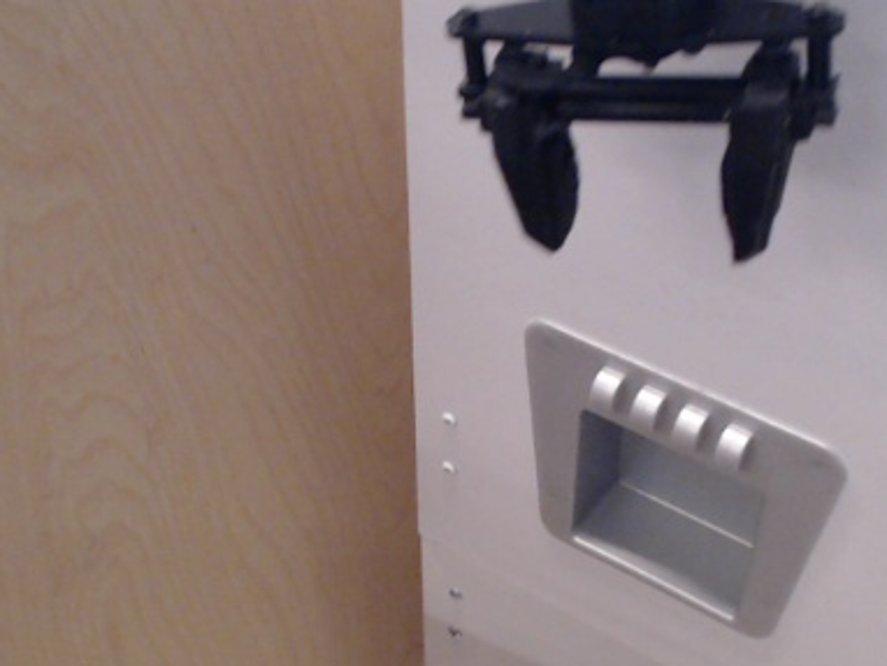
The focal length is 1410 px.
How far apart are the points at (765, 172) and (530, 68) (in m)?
0.070
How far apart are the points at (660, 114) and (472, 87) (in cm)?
5.3
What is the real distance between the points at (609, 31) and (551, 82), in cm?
3.1
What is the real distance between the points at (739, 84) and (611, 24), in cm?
3.9
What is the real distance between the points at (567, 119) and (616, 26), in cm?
3.5
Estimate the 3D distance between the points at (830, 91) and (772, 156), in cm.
2.1
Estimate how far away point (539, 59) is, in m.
0.390
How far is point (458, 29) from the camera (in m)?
0.378
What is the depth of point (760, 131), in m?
0.357
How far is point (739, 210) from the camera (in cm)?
37.5
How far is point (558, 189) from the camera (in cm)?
40.7
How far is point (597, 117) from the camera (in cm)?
38.2
